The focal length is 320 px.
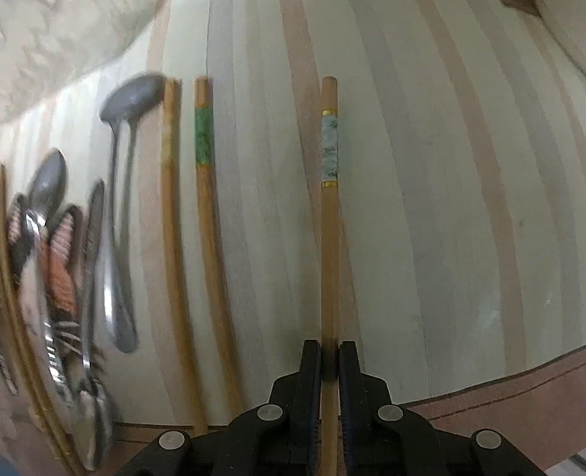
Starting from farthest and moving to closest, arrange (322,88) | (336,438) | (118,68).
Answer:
(118,68), (322,88), (336,438)

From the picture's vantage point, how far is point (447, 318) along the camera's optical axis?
126 mm

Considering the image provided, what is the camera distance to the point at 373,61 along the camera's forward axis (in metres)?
0.143

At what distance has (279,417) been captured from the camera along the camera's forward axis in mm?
70

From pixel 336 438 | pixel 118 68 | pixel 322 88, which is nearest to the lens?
pixel 336 438

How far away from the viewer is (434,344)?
0.411 feet

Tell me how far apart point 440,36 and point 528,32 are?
0.077 meters

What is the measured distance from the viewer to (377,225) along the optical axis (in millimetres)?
134

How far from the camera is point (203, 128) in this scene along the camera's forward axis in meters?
0.147

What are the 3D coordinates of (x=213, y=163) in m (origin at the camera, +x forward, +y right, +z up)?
(0.145, -0.038, 0.036)

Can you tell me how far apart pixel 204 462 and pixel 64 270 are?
0.490ft

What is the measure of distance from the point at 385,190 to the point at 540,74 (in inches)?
5.45

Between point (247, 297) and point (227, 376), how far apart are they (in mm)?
38

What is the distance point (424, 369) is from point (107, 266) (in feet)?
0.539

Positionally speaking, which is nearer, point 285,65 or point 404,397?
point 404,397

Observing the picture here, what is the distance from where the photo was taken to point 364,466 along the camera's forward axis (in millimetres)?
57

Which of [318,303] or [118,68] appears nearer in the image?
[318,303]

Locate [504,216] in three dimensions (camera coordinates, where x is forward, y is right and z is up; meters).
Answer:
(0.128, 0.100, 0.013)

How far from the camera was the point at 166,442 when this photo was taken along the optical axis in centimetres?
6.0

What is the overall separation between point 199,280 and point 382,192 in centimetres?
9.1

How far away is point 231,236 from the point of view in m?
0.140

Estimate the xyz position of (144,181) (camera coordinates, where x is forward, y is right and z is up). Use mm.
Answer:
(149, -77, 30)
